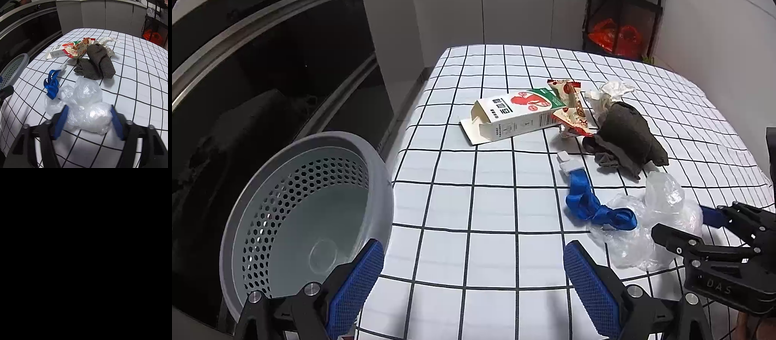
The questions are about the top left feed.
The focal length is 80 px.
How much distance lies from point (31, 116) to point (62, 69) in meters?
0.131

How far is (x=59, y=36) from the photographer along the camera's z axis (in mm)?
715

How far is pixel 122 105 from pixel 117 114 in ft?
0.148

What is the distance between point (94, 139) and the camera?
98 mm

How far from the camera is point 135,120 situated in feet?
0.341

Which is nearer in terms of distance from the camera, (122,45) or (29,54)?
(122,45)

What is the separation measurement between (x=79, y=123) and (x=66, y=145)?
0.158 ft

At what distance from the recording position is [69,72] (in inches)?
7.43

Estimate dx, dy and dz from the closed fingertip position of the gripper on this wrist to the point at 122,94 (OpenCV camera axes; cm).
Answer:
(6.4, -2.5, 1.1)

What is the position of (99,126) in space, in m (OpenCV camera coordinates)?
(0.020, 0.056, 0.092)

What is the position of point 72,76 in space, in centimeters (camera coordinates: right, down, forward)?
(-2.6, -1.7, 18.0)

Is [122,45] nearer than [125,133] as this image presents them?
No

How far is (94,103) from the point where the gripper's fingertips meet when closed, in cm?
2.7

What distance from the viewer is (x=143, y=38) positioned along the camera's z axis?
2.039ft

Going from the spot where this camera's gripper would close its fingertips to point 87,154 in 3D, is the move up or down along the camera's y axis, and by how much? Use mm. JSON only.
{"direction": "down", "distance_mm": 62}

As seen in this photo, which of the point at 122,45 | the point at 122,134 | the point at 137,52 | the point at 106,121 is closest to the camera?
the point at 122,134

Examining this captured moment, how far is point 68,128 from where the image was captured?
108 mm

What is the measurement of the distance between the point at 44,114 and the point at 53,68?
0.128 metres

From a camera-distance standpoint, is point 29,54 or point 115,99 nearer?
point 115,99

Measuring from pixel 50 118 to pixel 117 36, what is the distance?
411 millimetres

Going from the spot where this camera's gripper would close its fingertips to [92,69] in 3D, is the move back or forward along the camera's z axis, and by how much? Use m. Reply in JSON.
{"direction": "forward", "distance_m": 0.042}

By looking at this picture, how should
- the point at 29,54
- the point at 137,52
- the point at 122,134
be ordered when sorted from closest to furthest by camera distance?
the point at 122,134
the point at 137,52
the point at 29,54

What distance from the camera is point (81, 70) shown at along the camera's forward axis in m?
0.173

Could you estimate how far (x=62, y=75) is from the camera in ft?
0.613

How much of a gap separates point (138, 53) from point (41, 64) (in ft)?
1.107

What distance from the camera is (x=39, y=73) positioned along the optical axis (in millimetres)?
206

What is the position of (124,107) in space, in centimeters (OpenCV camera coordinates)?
(7.1, 4.1, 12.2)
